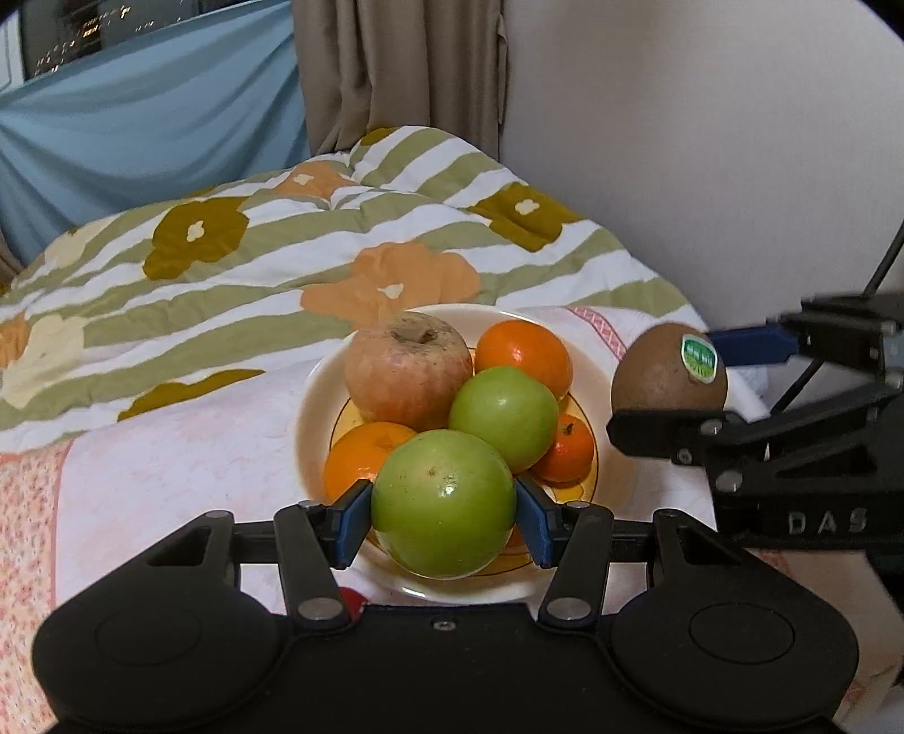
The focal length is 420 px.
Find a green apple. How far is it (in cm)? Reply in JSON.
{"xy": [444, 493], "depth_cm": 13.1}
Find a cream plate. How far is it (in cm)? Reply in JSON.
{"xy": [327, 416], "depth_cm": 24.8}
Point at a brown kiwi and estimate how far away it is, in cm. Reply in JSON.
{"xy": [654, 378], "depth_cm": 14.2}
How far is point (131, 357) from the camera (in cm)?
54.8
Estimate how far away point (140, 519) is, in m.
0.208
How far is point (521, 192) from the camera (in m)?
0.835
